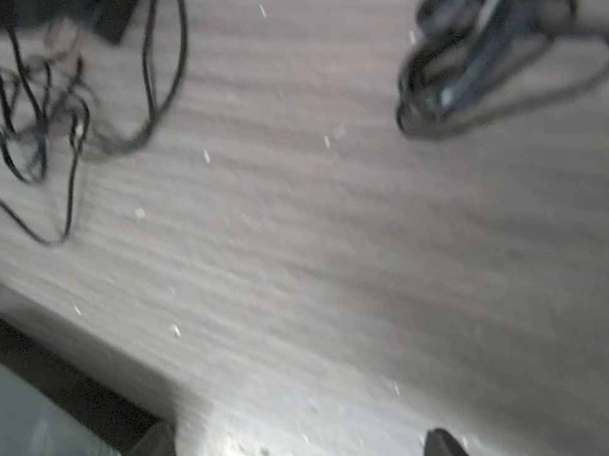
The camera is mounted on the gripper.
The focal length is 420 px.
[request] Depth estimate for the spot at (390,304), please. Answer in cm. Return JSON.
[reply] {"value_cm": 14.5}
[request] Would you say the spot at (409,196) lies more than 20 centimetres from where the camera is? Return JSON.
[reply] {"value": false}
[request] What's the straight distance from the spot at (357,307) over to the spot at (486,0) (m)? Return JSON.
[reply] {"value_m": 0.102}
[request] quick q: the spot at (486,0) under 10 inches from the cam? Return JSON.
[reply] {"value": true}
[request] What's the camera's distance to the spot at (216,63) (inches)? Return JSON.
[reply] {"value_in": 7.2}
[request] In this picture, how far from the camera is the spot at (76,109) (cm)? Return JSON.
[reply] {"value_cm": 21.9}
